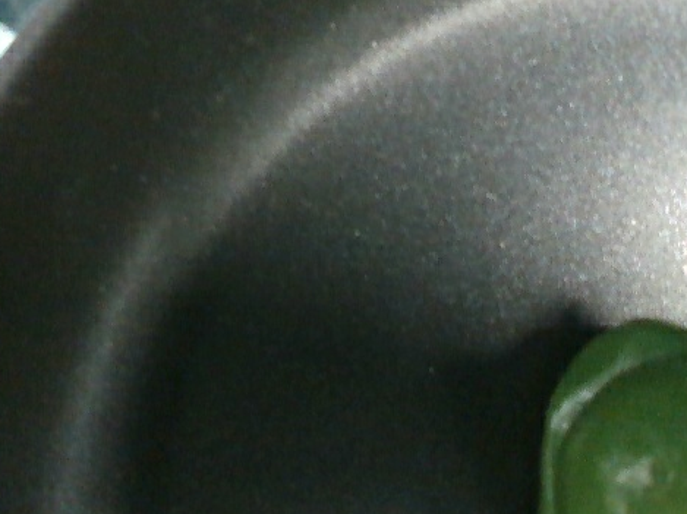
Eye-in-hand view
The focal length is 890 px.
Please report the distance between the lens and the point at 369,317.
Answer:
0.137 m
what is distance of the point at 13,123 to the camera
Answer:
0.108 m
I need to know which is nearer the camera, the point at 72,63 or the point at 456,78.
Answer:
the point at 72,63
